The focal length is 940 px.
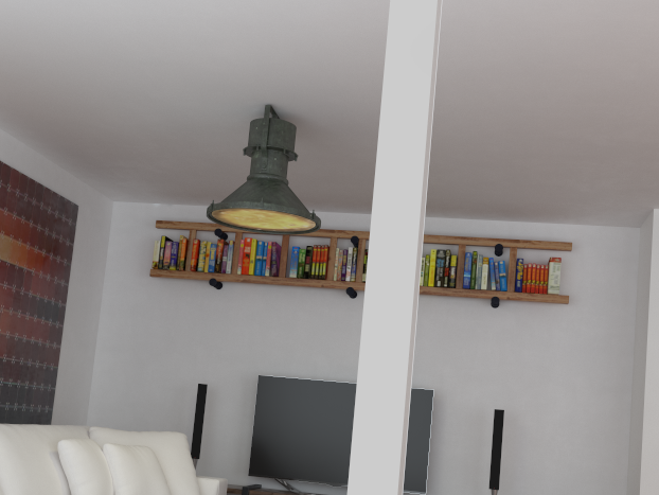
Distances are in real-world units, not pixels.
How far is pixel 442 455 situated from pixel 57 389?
269 centimetres

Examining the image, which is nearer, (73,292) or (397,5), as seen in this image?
(397,5)

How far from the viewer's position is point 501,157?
5.21 meters

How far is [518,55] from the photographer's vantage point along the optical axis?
12.6 feet

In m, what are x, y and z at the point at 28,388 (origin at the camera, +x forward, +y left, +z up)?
(5.96, 1.93, -0.90)

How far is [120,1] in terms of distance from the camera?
12.1 ft

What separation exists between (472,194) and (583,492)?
213 cm

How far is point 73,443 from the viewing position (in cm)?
461

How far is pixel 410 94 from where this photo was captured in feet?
5.64

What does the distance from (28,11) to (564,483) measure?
14.7 ft

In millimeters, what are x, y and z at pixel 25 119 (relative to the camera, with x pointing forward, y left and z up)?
(5312, 1705, 717)

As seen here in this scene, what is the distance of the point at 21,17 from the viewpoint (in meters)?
3.92

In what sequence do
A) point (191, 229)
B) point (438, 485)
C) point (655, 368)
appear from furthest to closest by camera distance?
point (191, 229)
point (438, 485)
point (655, 368)

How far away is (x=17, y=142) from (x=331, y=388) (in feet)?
8.51

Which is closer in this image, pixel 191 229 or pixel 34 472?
pixel 34 472

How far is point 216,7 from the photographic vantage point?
3.67 meters

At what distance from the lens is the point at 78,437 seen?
5.05 metres

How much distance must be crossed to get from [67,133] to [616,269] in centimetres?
372

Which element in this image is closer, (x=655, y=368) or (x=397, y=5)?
(x=397, y=5)

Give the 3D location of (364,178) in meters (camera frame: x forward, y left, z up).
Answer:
(5.90, -0.22, 0.43)

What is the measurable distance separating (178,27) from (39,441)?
2.13 meters

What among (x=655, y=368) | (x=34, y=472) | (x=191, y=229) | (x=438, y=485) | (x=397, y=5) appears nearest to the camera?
(x=397, y=5)

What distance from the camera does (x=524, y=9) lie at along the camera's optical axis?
136 inches
